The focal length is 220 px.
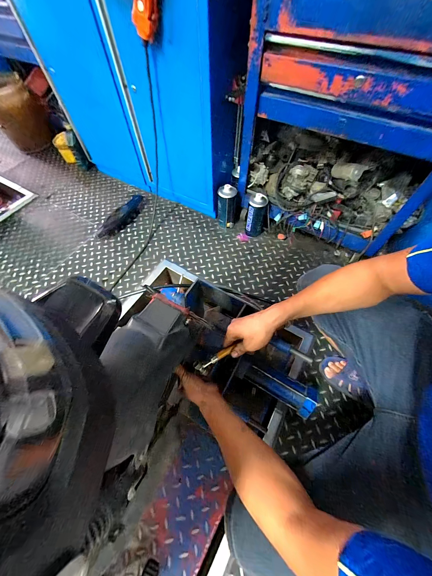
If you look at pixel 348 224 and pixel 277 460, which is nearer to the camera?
pixel 277 460

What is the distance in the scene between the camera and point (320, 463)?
16.77 inches

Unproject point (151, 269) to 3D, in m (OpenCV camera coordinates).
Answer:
(-0.296, -0.083, 1.014)

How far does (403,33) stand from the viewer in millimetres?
497

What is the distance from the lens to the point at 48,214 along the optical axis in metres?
1.194

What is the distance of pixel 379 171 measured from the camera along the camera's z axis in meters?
0.890

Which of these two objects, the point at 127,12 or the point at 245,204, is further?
the point at 245,204

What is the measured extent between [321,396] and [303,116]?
2.927ft

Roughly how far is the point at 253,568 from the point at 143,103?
1258 mm

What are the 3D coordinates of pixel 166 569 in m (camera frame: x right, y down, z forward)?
(-0.117, 0.669, 0.529)

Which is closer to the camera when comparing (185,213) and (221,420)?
(221,420)

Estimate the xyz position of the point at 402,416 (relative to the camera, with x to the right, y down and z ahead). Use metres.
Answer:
(0.342, 0.235, 0.408)

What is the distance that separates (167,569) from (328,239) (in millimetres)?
1133

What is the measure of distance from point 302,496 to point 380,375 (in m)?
0.278

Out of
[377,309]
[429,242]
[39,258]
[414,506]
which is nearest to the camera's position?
[414,506]

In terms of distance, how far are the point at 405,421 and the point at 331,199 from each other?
2.448ft

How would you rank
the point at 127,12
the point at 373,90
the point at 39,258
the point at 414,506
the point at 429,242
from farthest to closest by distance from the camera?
the point at 39,258 > the point at 429,242 > the point at 127,12 > the point at 373,90 > the point at 414,506

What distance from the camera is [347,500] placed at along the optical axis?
37.9 cm

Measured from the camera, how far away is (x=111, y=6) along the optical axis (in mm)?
642

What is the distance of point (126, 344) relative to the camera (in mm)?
393

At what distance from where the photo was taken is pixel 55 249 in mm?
1082

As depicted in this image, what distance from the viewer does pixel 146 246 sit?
1.083 metres

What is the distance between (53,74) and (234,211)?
3.014ft
